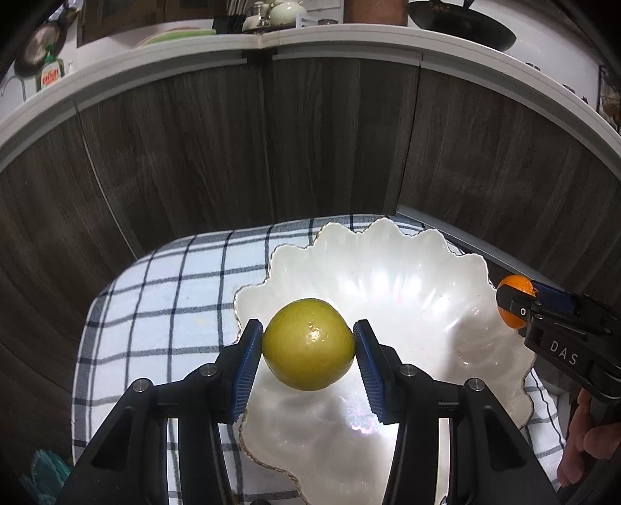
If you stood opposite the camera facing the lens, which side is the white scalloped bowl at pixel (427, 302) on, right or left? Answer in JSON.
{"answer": "left"}
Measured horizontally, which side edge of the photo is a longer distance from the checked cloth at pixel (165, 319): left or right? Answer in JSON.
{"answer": "right"}
